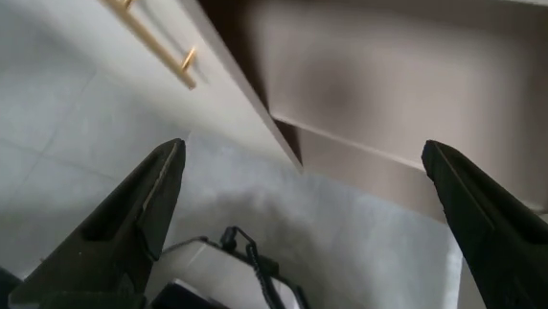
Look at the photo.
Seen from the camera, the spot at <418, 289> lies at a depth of 0.727 m.
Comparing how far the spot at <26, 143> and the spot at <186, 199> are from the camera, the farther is the spot at <186, 199>.
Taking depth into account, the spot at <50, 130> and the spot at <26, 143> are 0.049 m apart.
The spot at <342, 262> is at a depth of 0.800 m.
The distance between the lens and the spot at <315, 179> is 0.887 m.
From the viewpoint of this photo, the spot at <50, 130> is 0.673 m away.
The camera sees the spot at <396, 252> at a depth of 0.767 m.
